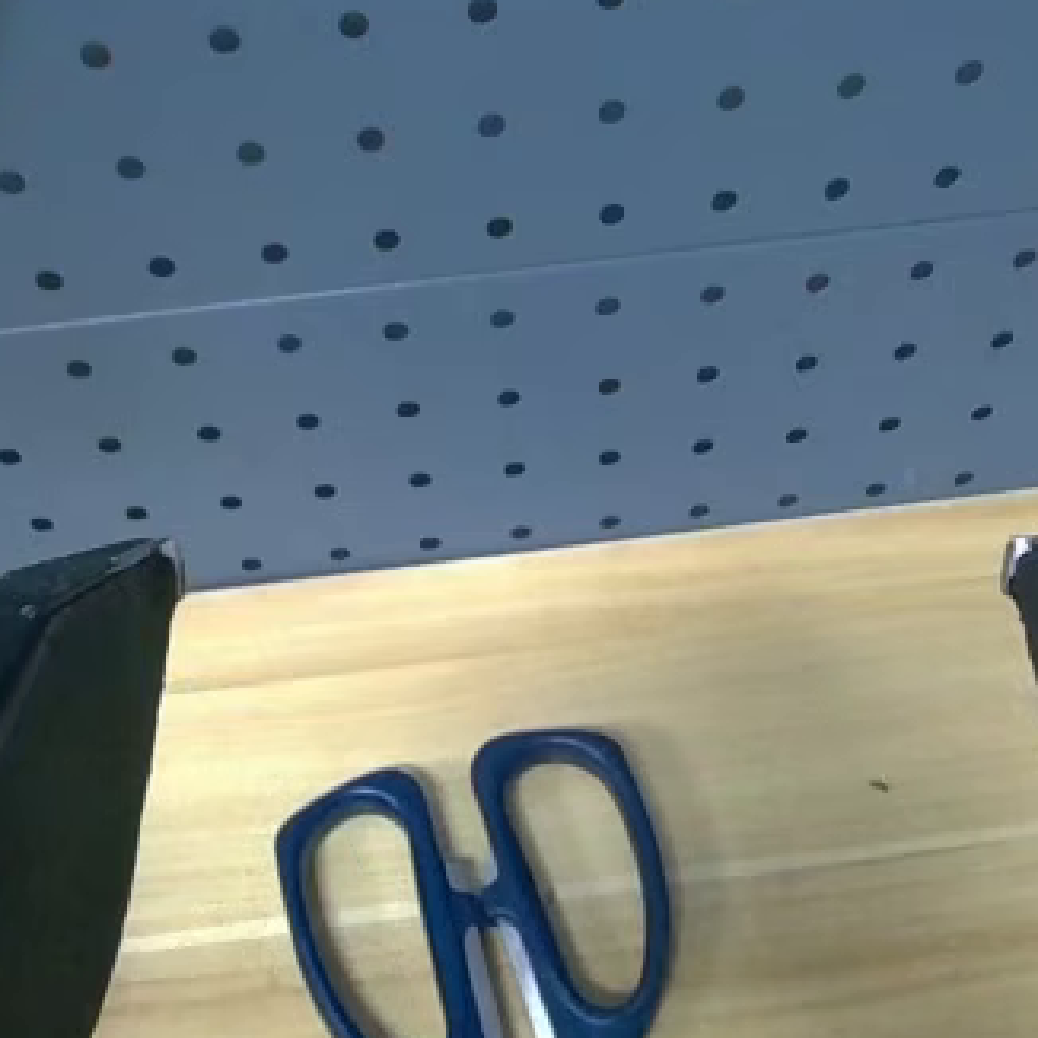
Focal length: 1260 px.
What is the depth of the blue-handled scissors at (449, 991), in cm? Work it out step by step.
True size ≈ 7.2 cm
Endpoints: (329, 1025), (670, 931)
Size in the image = √((670 − 329)² + (1025 − 931)²) = 354 px
Depth = focal length × true size ÷ size in the image = 1260 × 7.2 ÷ 354 = 25.6 cm
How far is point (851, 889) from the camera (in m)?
0.27
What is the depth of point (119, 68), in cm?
23.0
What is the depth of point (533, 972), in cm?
25.7
